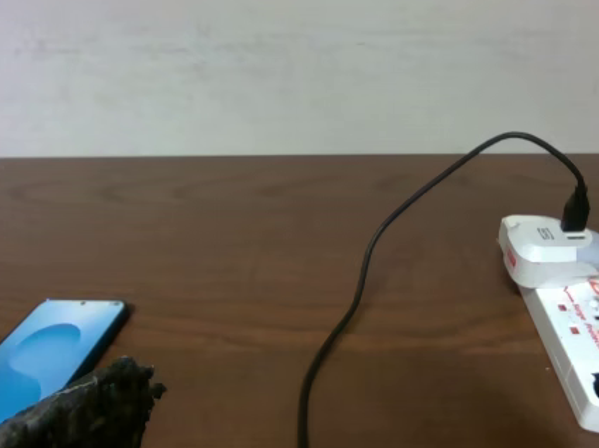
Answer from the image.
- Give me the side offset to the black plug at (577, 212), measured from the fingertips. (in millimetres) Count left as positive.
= -155
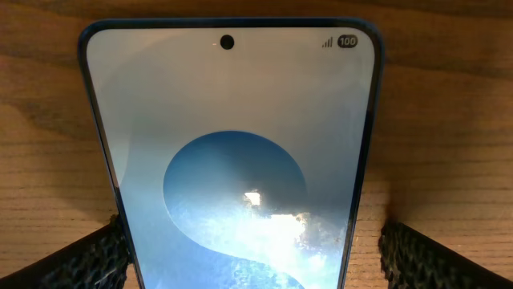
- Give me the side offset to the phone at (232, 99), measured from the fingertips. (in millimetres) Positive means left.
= 6
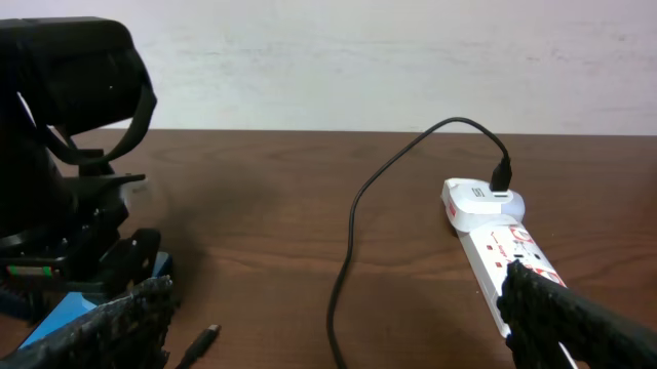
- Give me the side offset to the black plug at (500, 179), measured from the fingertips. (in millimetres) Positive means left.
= -166
